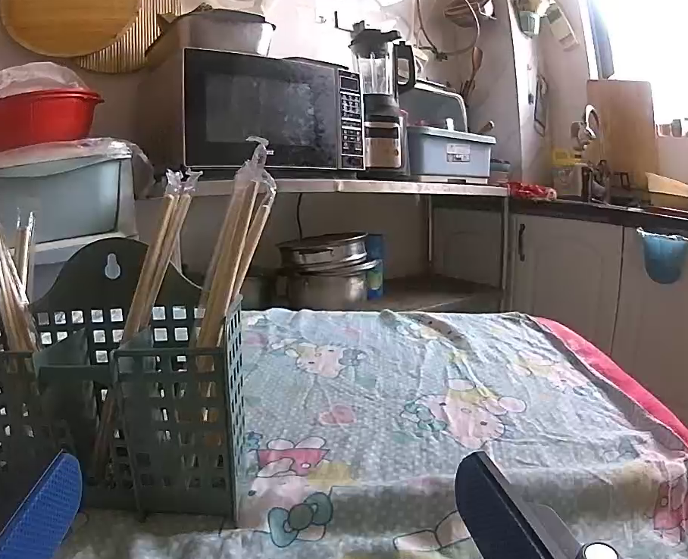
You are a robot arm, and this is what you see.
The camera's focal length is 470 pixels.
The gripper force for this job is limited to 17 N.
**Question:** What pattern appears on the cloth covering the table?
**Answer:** The cloth is printed with cartoon characters on a pale, dotted background.

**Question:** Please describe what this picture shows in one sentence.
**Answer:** The picture shows a kitchen in which a green holder containing wrapped chopsticks stands on a cloth-covered table, with a microwave, a blender and pots on shelving behind it.

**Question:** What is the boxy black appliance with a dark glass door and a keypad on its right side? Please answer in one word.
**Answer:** Microwave

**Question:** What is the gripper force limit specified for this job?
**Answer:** 17 N

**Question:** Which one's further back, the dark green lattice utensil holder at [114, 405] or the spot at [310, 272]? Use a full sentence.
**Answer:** Comparing the dark green lattice utensil holder at [114, 405] with the spot at [310, 272], the object at greater depth is the spot at [310, 272].

